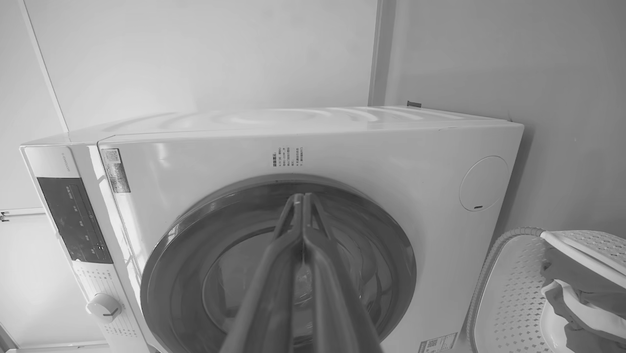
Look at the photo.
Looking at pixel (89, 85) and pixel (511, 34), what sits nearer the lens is pixel (511, 34).
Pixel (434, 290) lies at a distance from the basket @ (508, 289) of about 155 millimeters.
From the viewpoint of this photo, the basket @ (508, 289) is 413 millimeters away.
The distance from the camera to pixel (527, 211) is 469 millimeters.
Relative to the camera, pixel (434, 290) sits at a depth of 544 millimeters.
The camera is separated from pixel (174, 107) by 898 millimeters.
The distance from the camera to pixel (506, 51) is 493 millimeters.
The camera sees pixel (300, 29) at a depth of 868 millimeters.
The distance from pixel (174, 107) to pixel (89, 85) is 289 millimeters.
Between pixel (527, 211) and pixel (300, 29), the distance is 884 millimeters.
